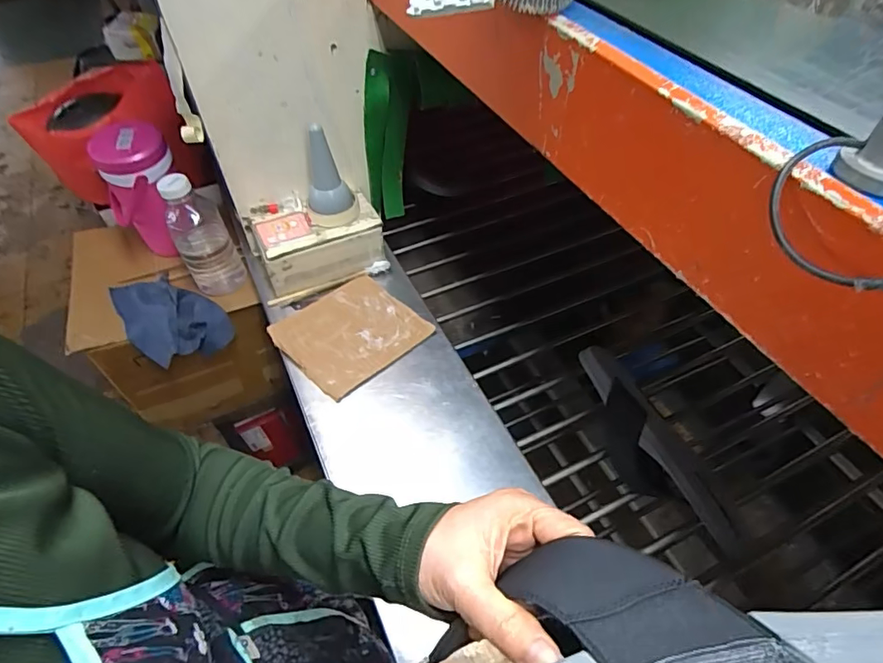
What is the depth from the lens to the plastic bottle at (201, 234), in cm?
90.2
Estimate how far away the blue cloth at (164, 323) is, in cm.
92.8
